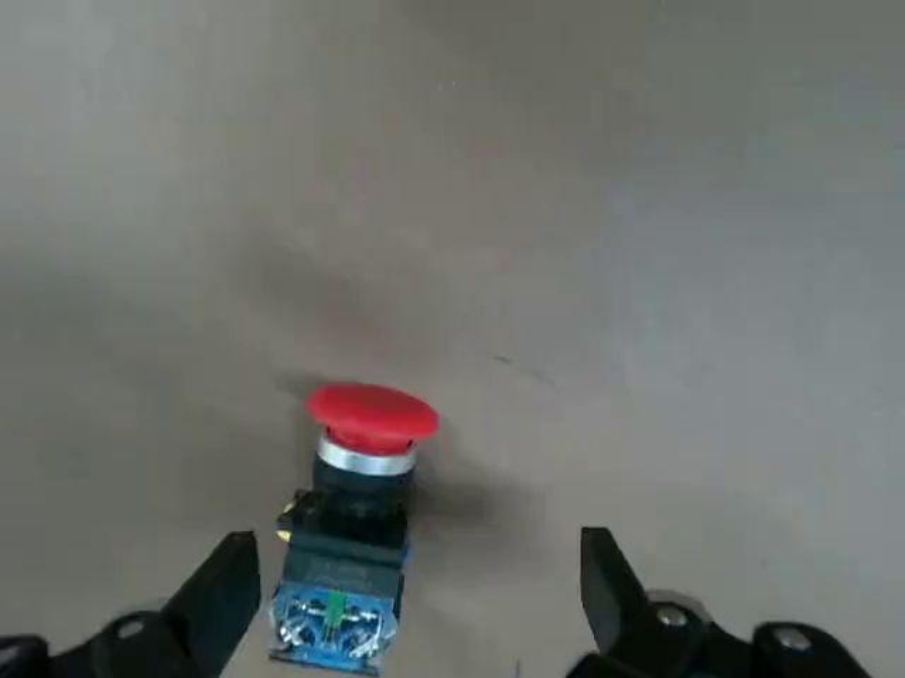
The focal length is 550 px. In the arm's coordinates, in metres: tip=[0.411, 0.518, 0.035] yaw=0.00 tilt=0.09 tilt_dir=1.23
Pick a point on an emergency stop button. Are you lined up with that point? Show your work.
Emergency stop button: at (352, 521)
Going straight down, the gripper lands at: (426, 508)
Error right in the picture: about -0.019 m
Error up in the picture: about 0.005 m (measured in the arm's xy plane; from this camera angle, the point appears below the landing spot)
Picture right, in the arm's axes = (cos(yaw), sin(yaw)) = (cos(0.00), sin(0.00)) = (1.000, 0.000)
Picture up, in the arm's axes = (-sin(yaw), cos(yaw)) = (0.000, 1.000)
Move = error right * picture right + error up * picture up = -0.019 * (1.000, 0.000) + 0.005 * (0.000, 1.000) = (-0.019, 0.005) m
Target = tip + move = (0.411, 0.518) + (-0.019, 0.005) = (0.392, 0.523) m
Length of the move = sqrt((-0.019)^2 + 0.005^2) = 0.01965 m
Lined up (within 0.02 m)? 0.01965 < 0.02, so yes
